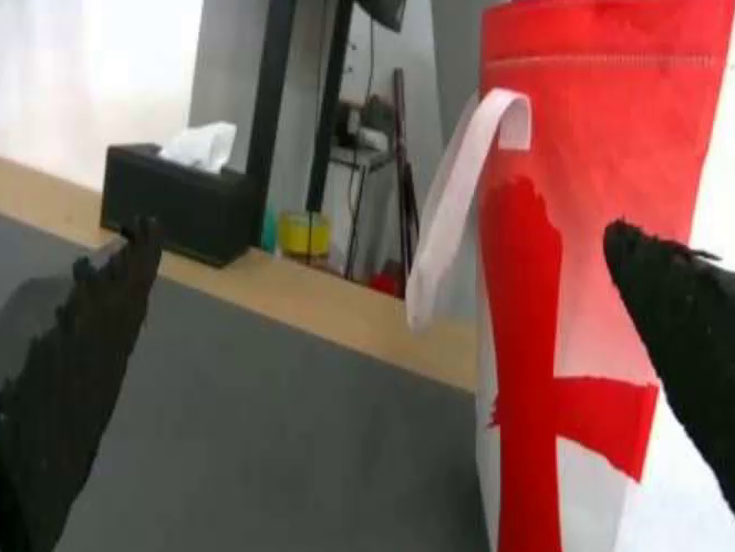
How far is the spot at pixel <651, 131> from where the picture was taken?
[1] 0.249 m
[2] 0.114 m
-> [1] 0.249 m
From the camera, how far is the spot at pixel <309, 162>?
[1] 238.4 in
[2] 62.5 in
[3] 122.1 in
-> [2] 62.5 in
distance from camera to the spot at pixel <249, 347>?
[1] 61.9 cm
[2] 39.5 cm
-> [1] 61.9 cm
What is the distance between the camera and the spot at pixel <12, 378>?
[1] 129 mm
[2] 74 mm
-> [2] 74 mm
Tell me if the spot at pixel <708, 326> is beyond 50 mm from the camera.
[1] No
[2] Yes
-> [2] Yes
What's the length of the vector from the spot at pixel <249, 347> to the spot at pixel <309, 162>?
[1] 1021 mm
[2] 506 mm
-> [1] 1021 mm
